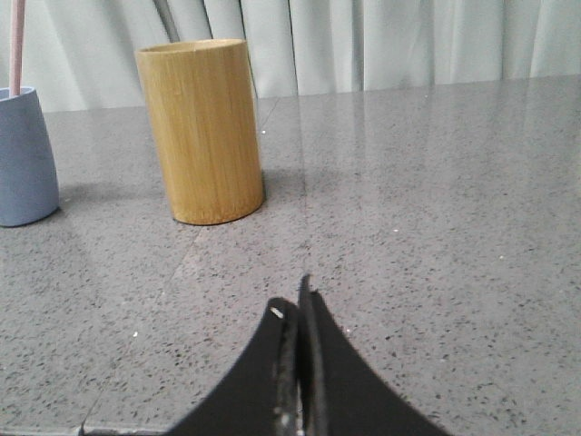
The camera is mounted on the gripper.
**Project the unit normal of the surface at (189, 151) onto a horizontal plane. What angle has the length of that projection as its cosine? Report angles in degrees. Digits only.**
1

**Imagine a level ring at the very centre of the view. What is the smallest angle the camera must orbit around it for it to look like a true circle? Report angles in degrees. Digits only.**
63

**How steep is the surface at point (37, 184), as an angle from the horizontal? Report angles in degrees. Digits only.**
82

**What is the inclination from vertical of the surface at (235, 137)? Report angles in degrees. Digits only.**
1

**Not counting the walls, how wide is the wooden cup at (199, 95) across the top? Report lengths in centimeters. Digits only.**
8

